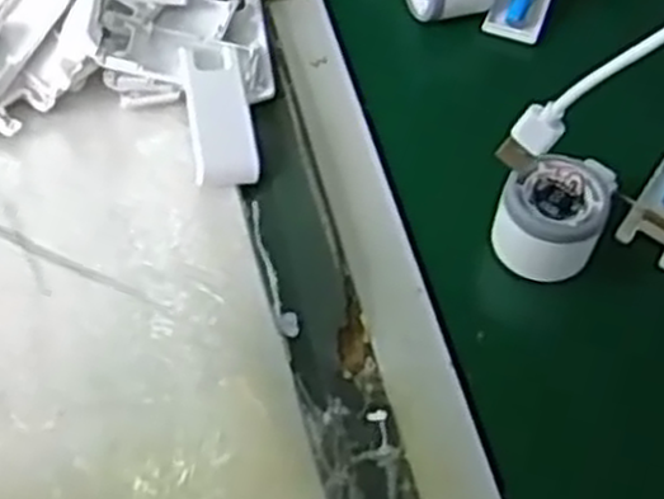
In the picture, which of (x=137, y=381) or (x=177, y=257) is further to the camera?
(x=177, y=257)

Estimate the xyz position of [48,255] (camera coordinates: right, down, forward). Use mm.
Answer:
(-169, 4, 579)

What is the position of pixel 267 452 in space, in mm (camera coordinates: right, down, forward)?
(-33, 104, 505)

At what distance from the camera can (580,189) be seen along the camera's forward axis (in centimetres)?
56.9

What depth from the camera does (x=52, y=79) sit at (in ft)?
1.997

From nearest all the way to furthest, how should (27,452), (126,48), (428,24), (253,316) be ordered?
(27,452) → (253,316) → (126,48) → (428,24)

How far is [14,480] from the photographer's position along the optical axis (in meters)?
0.491

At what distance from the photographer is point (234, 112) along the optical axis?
632mm

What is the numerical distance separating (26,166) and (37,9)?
119 mm

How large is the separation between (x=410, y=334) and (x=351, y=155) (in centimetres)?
13.8

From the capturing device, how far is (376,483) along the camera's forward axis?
0.509m

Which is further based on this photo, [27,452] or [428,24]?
[428,24]

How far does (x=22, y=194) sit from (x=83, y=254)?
2.47 inches

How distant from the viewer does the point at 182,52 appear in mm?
638

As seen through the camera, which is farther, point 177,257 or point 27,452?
point 177,257

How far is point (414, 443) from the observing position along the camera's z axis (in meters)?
0.524

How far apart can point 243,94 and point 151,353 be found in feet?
0.633

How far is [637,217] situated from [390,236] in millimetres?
151

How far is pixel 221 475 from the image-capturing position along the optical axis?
0.497 metres

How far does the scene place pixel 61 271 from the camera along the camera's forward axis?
1.878ft

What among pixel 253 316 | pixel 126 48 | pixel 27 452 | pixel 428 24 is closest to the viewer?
pixel 27 452

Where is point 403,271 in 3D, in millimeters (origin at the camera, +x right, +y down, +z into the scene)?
(42, 13, 587)

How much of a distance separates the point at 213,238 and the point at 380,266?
0.331 feet
